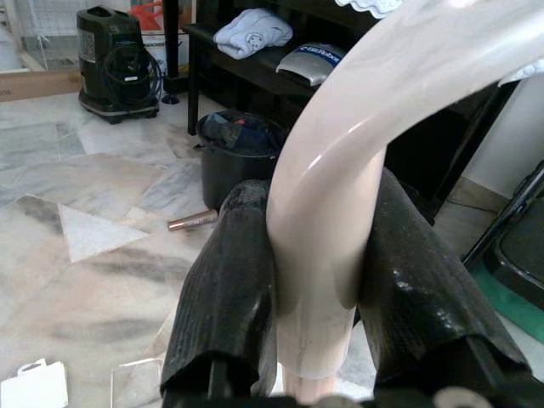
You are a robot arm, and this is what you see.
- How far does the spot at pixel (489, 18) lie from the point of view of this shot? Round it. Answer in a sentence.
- I'd say 7 cm.
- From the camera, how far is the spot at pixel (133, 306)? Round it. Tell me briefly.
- About 82 cm from the camera.
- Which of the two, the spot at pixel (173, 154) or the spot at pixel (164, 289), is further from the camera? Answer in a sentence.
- That would be the spot at pixel (173, 154).
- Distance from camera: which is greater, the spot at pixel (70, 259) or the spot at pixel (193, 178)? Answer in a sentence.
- The spot at pixel (193, 178) is further.
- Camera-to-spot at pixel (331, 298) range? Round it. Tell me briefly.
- Close to 7 cm.
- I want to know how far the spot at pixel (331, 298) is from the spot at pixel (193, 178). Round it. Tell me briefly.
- Approximately 121 cm.
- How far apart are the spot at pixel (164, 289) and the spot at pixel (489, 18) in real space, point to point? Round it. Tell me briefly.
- Around 90 cm, point to point.
